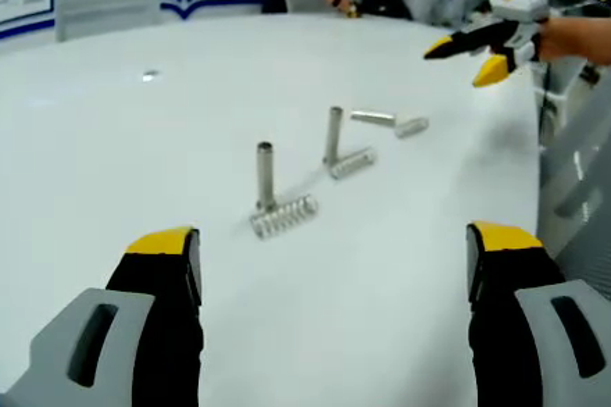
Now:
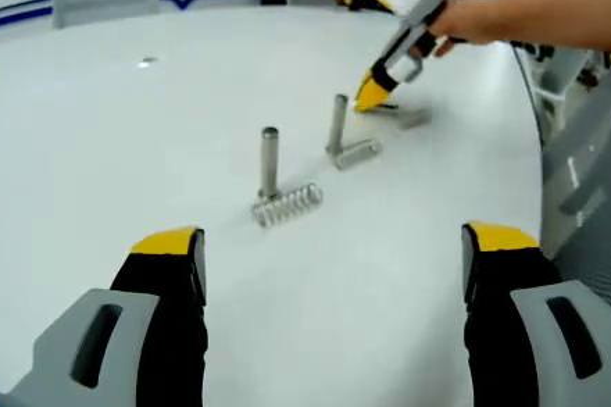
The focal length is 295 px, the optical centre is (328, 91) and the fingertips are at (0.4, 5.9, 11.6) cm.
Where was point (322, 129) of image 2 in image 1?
[318, 141]
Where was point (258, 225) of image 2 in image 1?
[256, 235]
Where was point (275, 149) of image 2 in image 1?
[271, 162]
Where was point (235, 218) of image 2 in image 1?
[233, 228]
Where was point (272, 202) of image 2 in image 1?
[270, 213]
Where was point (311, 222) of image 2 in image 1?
[308, 231]
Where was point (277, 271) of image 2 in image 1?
[273, 279]
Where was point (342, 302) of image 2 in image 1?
[336, 308]
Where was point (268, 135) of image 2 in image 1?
[263, 150]
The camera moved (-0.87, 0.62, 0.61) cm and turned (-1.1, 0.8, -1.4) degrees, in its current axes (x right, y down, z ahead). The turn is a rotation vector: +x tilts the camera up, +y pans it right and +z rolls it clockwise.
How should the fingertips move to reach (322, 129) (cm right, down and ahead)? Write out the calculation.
Same point in image 1: (318, 141)
Lens distortion: small
With the camera's turn undone = (318, 141) rotated by (1.1, -0.8, 1.4) degrees = (313, 135)
Parallax in x = 313 - 322 = -9 px, too small to triangulate
Estimated depth ≈ 32.1 cm
Right of the camera = (x - centre x) · depth / focal length = (322 - 328) · 32.1 / 295 = -0.7 cm
Down from the camera = (y - centre y) · depth / focal length = (129 - 91) · 32.1 / 295 = 4.1 cm
Offset = (right, down, depth) - fingertips = (-0.7, 4.1, 32.1) - (0.4, 5.9, 11.6) = (-1.1, -1.8, 20.5) cm
Between the fingers? no
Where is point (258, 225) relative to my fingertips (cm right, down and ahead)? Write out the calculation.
Same point in image 1: (256, 235)
Lens distortion: too large to triangulate
Estimated depth ≈ 18.4 cm
Right of the camera ≈ -4.8 cm
Down from the camera ≈ 9.2 cm
Offset = (right, down, depth) - fingertips = (-4.8, 9.2, 18.4) - (0.4, 5.9, 11.6) = (-5.2, 3.3, 6.8) cm
Between the fingers? no
